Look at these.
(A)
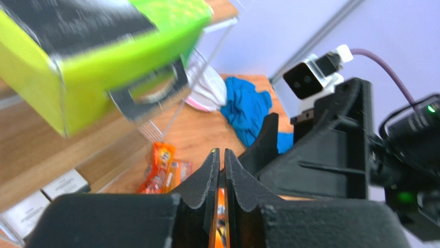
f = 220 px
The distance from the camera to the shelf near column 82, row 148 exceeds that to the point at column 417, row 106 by 60 mm.
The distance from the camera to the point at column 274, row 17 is 713 mm.
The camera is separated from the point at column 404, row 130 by 208 mm.
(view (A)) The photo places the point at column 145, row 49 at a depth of 106 mm.
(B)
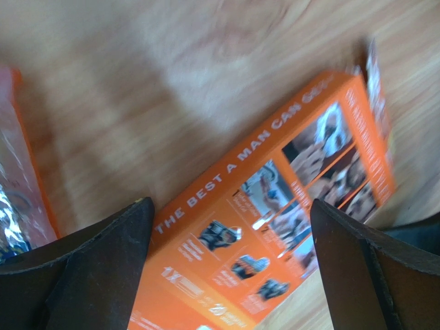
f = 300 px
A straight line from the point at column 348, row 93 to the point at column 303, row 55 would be 32 mm long.
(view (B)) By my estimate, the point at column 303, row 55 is 156 mm from the camera.
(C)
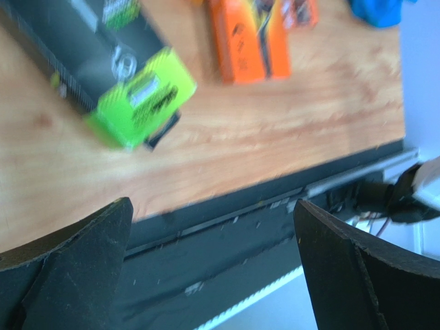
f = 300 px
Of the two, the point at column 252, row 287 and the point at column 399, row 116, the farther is the point at column 399, row 116.
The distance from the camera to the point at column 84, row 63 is 241 mm.
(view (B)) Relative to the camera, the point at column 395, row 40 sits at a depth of 179 mm.
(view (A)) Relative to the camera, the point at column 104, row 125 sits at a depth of 291 mm.
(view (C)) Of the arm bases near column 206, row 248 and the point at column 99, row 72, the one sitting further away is the arm bases near column 206, row 248.
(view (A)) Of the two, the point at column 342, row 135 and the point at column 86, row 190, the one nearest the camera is the point at column 342, row 135.
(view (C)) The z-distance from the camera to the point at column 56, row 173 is 275 mm.
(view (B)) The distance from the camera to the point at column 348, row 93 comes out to 146 mm.
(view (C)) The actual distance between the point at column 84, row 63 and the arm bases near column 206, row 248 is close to 252 mm.
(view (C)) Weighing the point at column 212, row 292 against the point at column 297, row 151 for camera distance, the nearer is the point at column 212, row 292.
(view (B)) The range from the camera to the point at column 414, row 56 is 191 mm.
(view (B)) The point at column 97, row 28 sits 115 mm from the camera.
